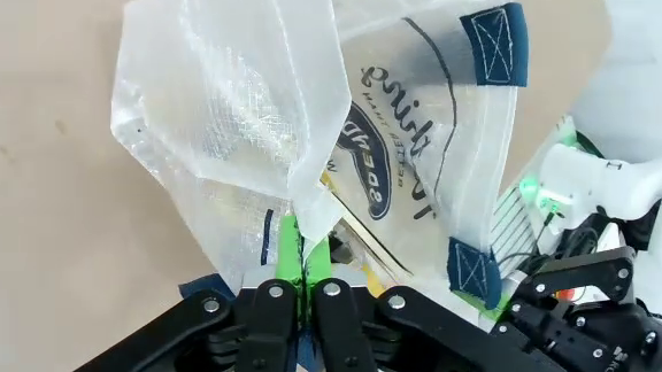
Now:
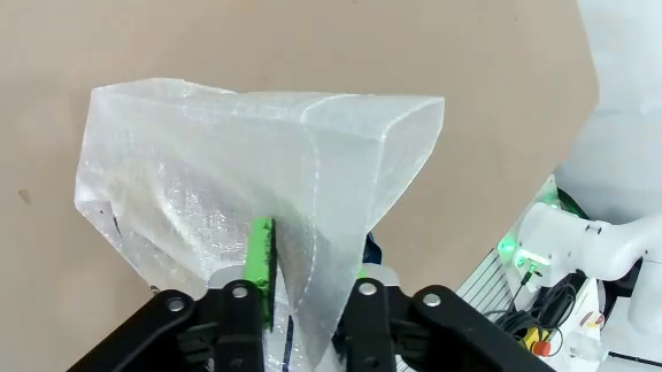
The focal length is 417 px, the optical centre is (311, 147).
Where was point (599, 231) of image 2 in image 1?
[619, 167]
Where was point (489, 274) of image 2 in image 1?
[512, 215]
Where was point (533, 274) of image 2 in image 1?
[556, 216]
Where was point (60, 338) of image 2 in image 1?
[96, 271]
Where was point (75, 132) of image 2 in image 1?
[110, 62]
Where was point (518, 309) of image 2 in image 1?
[542, 252]
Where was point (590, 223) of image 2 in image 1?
[609, 161]
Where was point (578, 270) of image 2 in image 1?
[600, 208]
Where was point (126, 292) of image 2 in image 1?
[162, 218]
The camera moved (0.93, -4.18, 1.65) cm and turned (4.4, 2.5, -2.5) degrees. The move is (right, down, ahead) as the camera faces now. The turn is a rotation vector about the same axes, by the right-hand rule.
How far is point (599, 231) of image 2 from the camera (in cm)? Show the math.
Match in image 1: (619, 167)
Lens distortion: too large to triangulate
Depth by eye ≈ 61.3 cm
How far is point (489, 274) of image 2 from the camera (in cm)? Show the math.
Match in image 1: (512, 215)
Lens distortion: too large to triangulate
Depth by eye ≈ 75.6 cm
